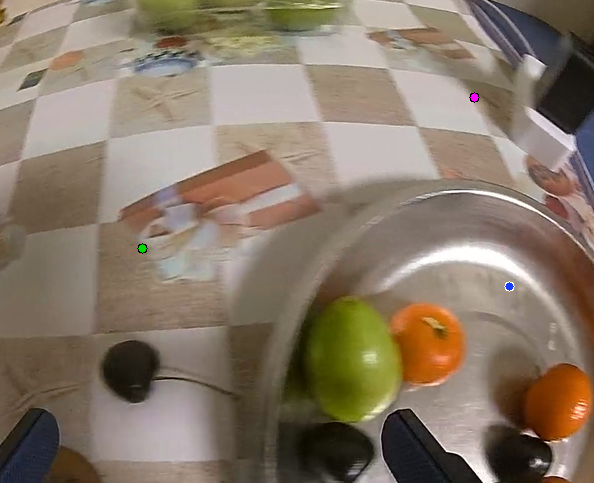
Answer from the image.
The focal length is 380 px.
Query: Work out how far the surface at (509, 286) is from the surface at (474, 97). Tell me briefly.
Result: Measured point to point, the surface at (509, 286) and the surface at (474, 97) are 0.159 m apart.
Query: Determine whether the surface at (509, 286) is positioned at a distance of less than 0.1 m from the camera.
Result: no
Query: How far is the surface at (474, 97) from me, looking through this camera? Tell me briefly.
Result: Looking through the camera, the surface at (474, 97) is about 0.271 m away.
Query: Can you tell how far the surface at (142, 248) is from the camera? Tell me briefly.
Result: The estimated depth of the surface at (142, 248) from the camera is 0.183 m.
